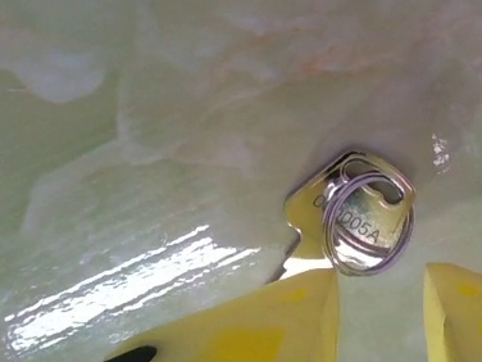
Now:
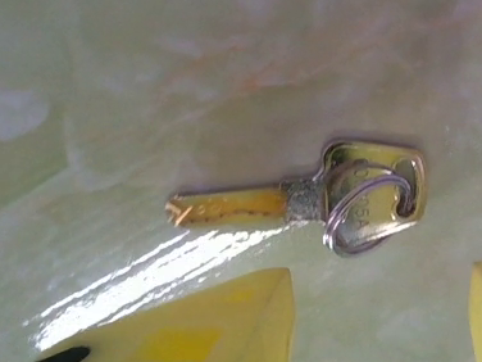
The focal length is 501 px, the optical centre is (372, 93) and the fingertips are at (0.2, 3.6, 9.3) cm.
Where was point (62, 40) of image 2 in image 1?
[128, 5]
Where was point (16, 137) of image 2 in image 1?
[68, 102]
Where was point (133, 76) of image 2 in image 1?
[194, 49]
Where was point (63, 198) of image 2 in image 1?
[107, 169]
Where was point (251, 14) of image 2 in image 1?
out of view
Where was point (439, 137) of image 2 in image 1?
out of view
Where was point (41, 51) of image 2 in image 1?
[106, 15]
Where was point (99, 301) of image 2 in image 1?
[130, 281]
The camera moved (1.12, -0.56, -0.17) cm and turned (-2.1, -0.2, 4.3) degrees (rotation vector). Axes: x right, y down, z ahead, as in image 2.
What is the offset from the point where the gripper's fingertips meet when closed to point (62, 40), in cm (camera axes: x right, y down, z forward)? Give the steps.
In image 1: (128, 5)
Lens distortion: small
Corrected for the turn = (128, 5) rotated by (2.1, 0.2, -4.3) degrees = (122, 5)
Shift in x = 122 − 62 = 60 px
Pixels from centre = 122 − 372 = -250 px
Depth = (focal length × move right − pixels from centre × move ahead) ÷ shift = (501 × 1.12 − (-250) × (-0.17)) ÷ 60 = (561.12 − 42.5) ÷ 60 = 518.62 ÷ 60 = 8.6 cm
Right of the camera = (x − centre x) × depth ÷ focal length = (62 − 372) × 8.6 ÷ 501 = -5.3 cm
Down from the camera = (y − centre y) × depth ÷ focal length = (40 − 93) × 8.6 ÷ 501 = -0.9 cm
Offset = (right, down, depth) − fingertips = (-5.3, -0.9, 8.6) − (0.2, 3.6, 9.3) = (-5.5, -4.5, -0.7) cm
Between the fingers? no
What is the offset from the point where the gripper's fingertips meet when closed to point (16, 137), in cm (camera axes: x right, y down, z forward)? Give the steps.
In image 1: (68, 102)
Lens distortion: small
Corrected for the turn = (68, 102) rotated by (2.1, 0.2, -4.3) degrees = (71, 106)
Shift in x = 71 − 16 = 55 px
Pixels from centre = 71 − 372 = -301 px
Depth = (focal length × move right − pixels from centre × move ahead) ÷ shift = (501 × 1.12 − (-301) × (-0.17)) ÷ 55 = (561.12 − 51.17) ÷ 55 = 509.95 ÷ 55 = 9.3 cm
Right of the camera = (x − centre x) × depth ÷ focal length = (16 − 372) × 9.3 ÷ 501 = -6.6 cm
Down from the camera = (y − centre y) × depth ÷ focal length = (137 − 93) × 9.3 ÷ 501 = 0.8 cm
Offset = (right, down, depth) − fingertips = (-6.6, 0.8, 9.3) − (0.2, 3.6, 9.3) = (-6.8, -2.8, 0.0) cm
Between the fingers? no
